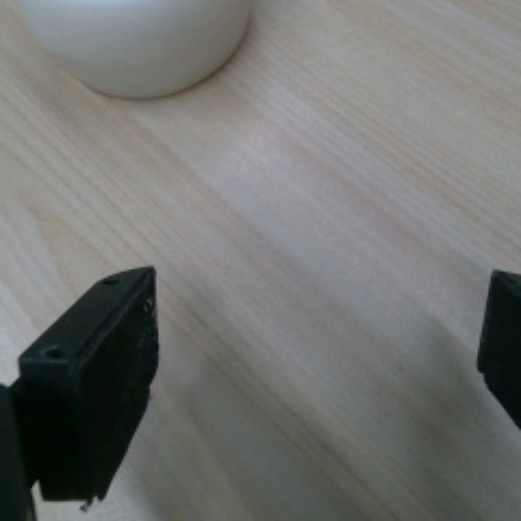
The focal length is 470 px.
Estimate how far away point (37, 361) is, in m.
0.062
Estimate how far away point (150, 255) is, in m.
0.124
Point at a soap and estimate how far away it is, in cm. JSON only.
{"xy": [140, 37], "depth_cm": 11.8}
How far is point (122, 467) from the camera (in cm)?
10.7
